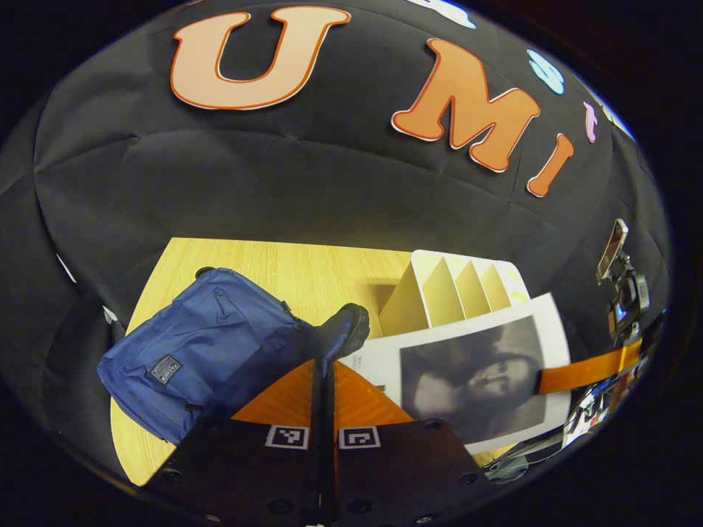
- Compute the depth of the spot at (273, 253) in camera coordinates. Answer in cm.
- roughly 59 cm
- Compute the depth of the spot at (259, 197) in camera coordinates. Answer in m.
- roughly 0.48 m
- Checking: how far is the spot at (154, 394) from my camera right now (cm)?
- roughly 17 cm
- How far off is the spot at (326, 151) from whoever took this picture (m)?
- roughly 0.41 m
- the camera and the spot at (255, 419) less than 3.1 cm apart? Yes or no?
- no
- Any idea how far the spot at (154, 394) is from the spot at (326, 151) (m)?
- roughly 0.55 m
